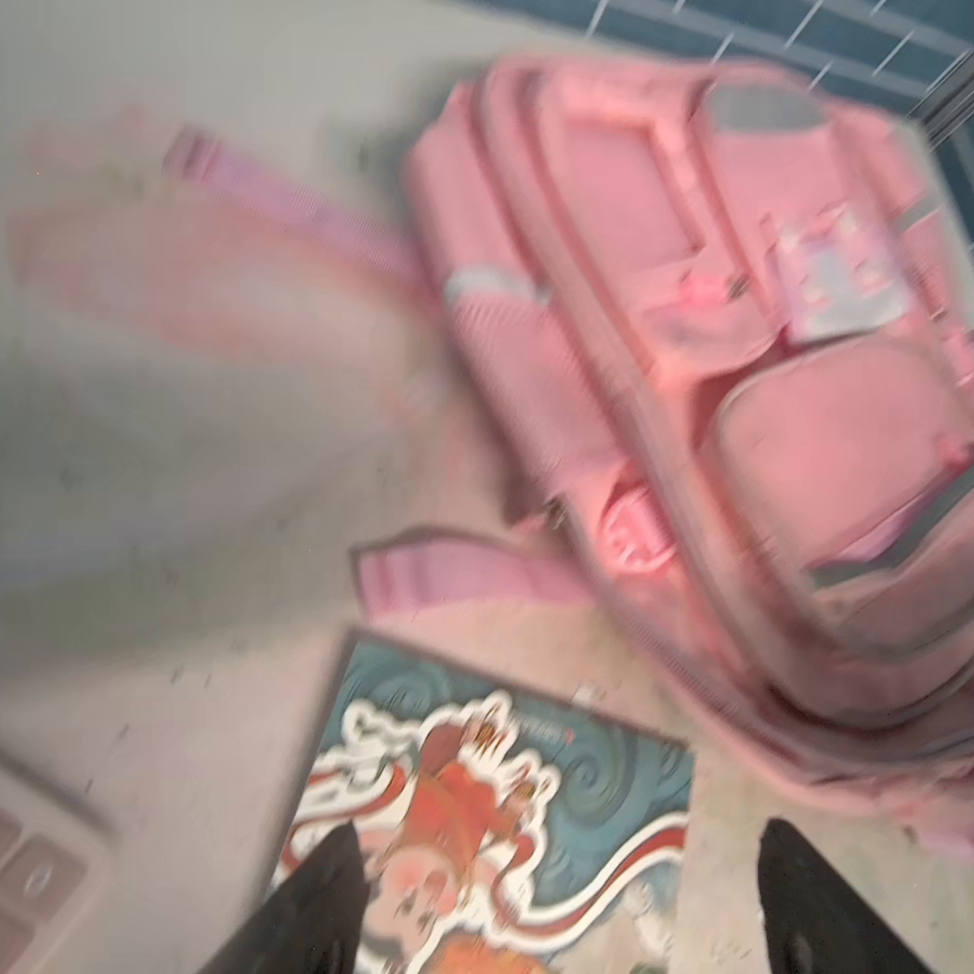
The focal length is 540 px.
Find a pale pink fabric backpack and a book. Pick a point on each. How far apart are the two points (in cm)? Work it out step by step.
Pale pink fabric backpack: pixel (682, 228), depth ≈ 29.2 cm
Book: pixel (514, 803), depth ≈ 23.4 cm
Offset across the image ≈ 27.3 cm
Depth offset = 29.2 − 23.4 = 5.8 cm
Total distance = √(offset across the image² + depth offset²) = √(27.3² + 5.8²) = 27.9 cm
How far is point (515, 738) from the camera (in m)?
0.241
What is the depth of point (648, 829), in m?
0.257
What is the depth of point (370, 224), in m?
0.277
